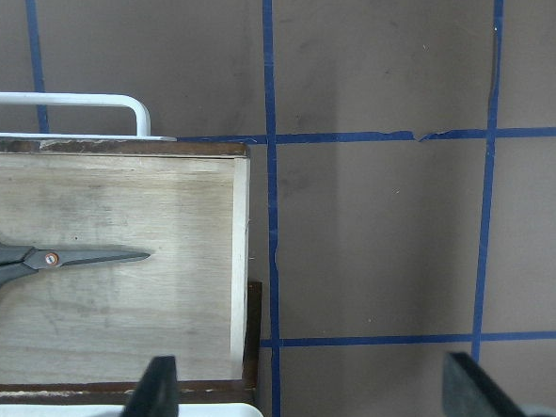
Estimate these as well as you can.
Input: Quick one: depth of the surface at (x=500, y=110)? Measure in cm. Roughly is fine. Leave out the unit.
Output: 46
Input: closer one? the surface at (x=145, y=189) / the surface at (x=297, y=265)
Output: surface at (x=145, y=189)
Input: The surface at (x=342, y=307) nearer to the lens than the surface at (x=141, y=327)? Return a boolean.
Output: False
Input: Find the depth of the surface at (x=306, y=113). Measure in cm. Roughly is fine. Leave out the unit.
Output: 46
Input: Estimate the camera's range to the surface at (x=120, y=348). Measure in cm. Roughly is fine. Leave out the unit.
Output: 36
